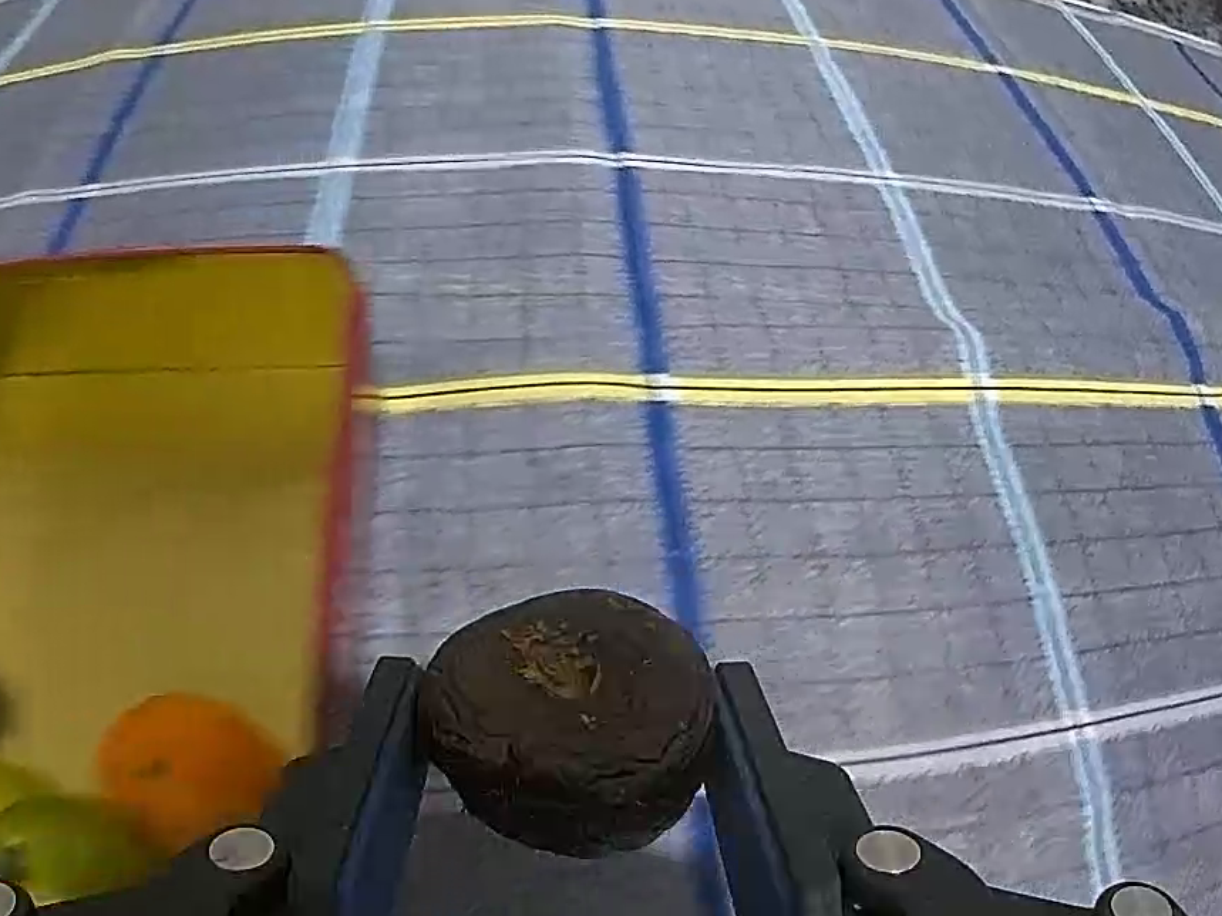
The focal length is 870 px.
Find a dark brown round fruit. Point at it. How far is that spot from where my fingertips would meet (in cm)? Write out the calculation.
Where the fingertips would meet: pixel (556, 681), depth ≈ 13.1 cm
Dark brown round fruit: pixel (568, 714), depth ≈ 9.9 cm
Forward = object depth - fingertip depth = 9.9 - 13.1 = -3.2 cm
Right of the fingertips ≈ 0.1 cm
Down from the fingertips ≈ -0.4 cm
Total distance = sqrt(forward^2 + right^2 + down^2) = sqrt((-3.2)^2 + 0.1^2 + (-0.4)^2) = 3.2 cm
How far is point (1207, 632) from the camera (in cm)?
20.5
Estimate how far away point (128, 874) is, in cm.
12.9
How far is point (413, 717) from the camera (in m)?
0.103
